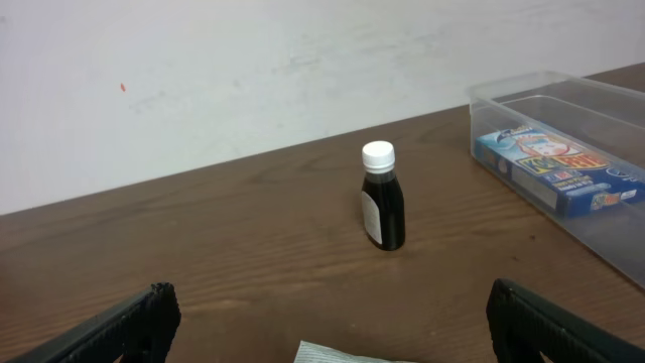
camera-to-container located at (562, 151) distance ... 32.7 cm
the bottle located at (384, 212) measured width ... 3.9 cm
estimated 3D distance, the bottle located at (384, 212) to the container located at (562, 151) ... 19.2 cm
